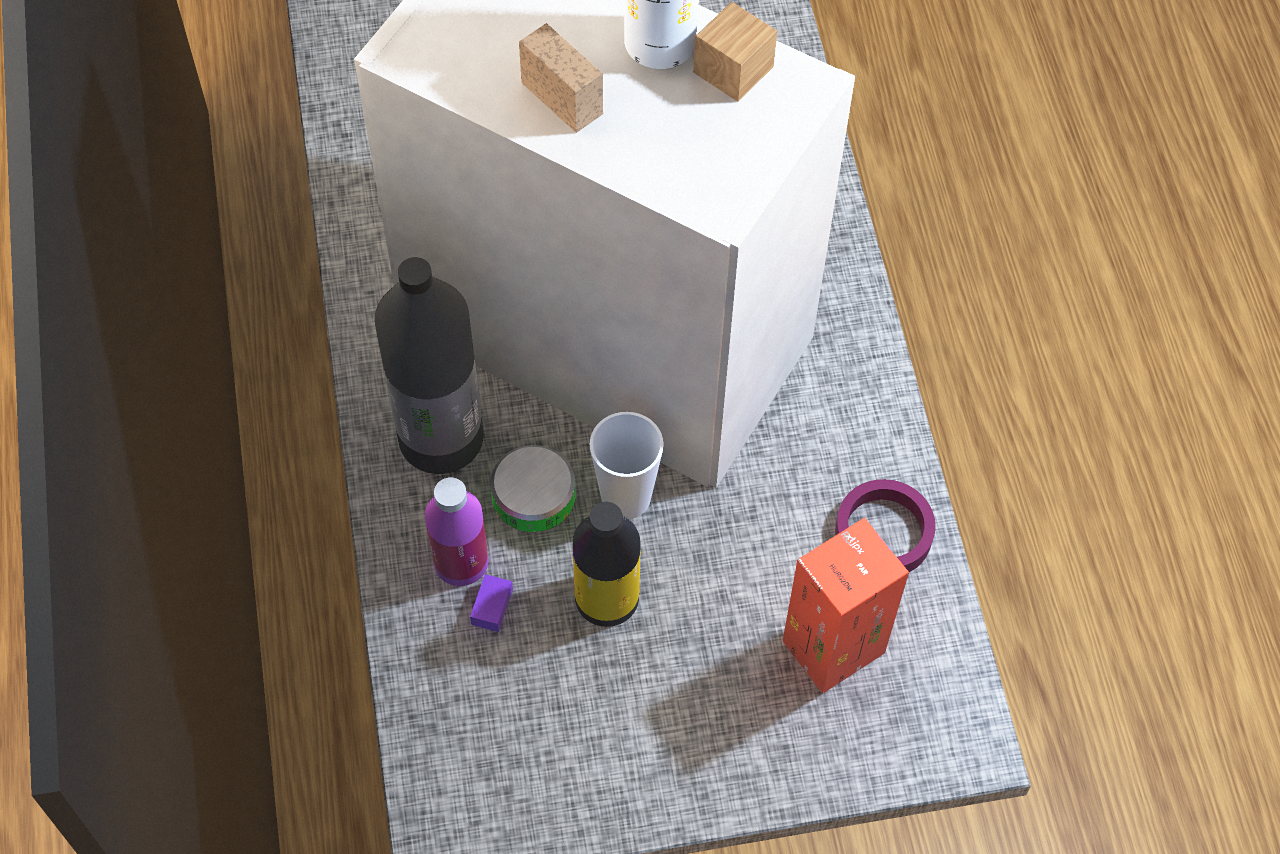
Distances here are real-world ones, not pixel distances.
distance point (1139, 118) to point (494, 218): 187 cm
point (1139, 118)/the block at (491, 603) farther from lens: Point (1139, 118)
measured distance the bottle at (606, 566) to point (118, 209): 72 cm
